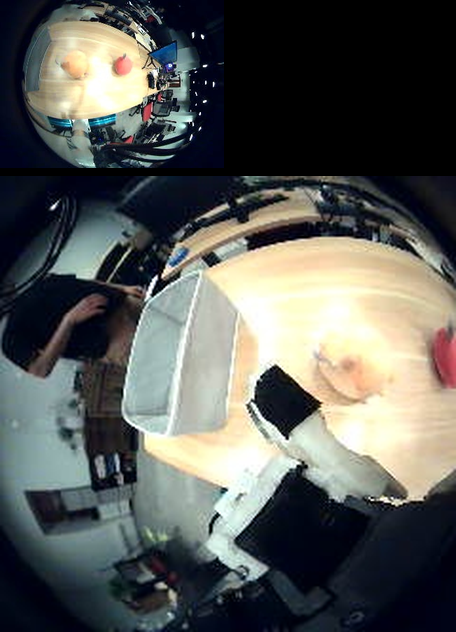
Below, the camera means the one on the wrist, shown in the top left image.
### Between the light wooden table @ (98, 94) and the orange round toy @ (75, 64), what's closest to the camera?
the orange round toy

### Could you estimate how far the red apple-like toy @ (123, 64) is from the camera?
287 millimeters

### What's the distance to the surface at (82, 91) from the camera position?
234 millimeters

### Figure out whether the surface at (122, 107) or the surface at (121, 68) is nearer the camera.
the surface at (121, 68)

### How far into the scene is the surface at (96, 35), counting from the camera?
306 millimeters

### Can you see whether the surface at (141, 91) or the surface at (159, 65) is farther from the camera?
the surface at (159, 65)

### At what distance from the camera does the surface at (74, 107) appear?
198 millimeters

